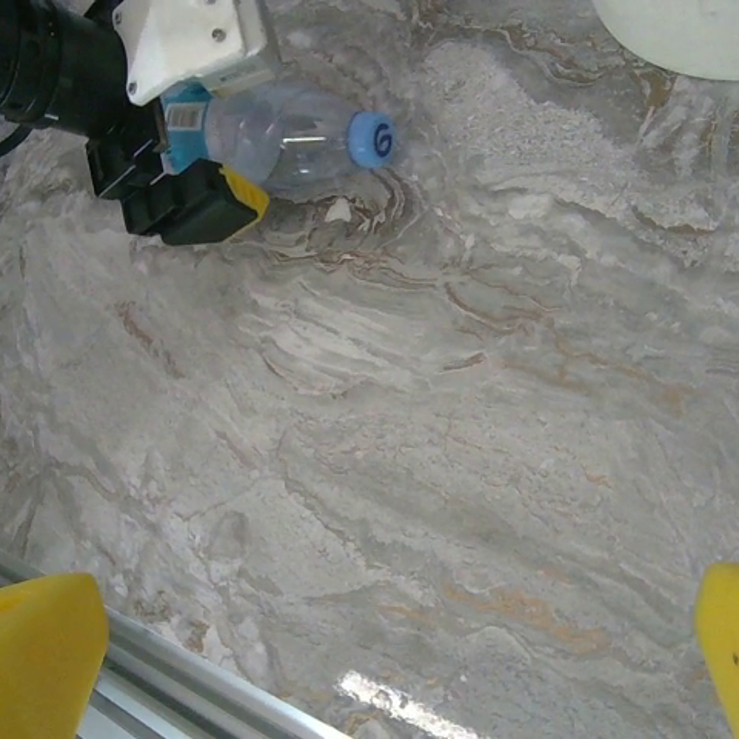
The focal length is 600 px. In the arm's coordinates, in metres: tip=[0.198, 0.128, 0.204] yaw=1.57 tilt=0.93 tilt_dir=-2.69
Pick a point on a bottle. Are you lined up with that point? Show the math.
Bottle: pixel (288, 137)
Where the gripper would land if it went straight down: (636, 594)
Error right in the picture ≈ -0.156 m
Error up in the picture ≈ 0.271 m
Picture right, in the arm's axes = (cos(yaw), sin(yaw)) = (cos(1.57), sin(1.57)) = (0.001, 1.000)
Picture up, in the arm's axes = (-sin(yaw), cos(yaw)) = (-1.000, 0.001)
Move = error right × picture right + error up × picture up = -0.156 × (0.001, 1.000) + 0.271 × (-1.000, 0.001) = (-0.271, -0.156) m
Goal = tip + move = (0.198, 0.128) + (-0.271, -0.156) = (-0.073, -0.028) m
Length of the move = √((-0.271)² + (-0.156)²) = 0.313 m
Lined up (within 0.02 m)? 0.313 ≥ 0.02, so no
